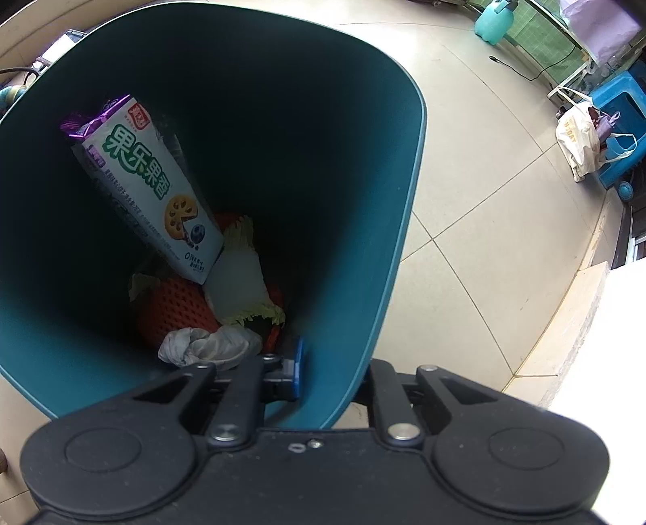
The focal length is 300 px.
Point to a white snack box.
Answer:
(149, 189)

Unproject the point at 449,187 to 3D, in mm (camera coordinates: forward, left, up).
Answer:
(477, -245, 165)

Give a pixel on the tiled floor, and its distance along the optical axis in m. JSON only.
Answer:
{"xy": [484, 201], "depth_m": 0.490}

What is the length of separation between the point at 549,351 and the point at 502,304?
0.125 metres

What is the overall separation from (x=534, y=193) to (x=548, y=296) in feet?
0.820

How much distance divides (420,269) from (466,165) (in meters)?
0.267

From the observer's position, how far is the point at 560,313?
0.442 meters

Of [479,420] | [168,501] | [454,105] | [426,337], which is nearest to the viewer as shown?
[168,501]

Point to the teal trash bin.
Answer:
[403, 225]

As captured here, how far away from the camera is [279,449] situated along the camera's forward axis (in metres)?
0.053

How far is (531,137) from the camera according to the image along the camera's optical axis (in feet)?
2.002

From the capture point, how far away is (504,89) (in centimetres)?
65.6

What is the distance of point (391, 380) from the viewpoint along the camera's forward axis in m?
0.083

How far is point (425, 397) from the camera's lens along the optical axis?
79mm

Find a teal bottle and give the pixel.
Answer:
[492,20]

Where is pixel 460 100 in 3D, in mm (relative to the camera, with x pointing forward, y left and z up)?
(569, -359, 437)

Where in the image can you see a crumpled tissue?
(210, 343)

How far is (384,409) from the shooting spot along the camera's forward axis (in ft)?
0.218

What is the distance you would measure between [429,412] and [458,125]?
0.660 meters

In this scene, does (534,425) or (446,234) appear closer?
(534,425)

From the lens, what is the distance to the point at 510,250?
0.473 m

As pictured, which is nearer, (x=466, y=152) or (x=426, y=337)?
(x=426, y=337)
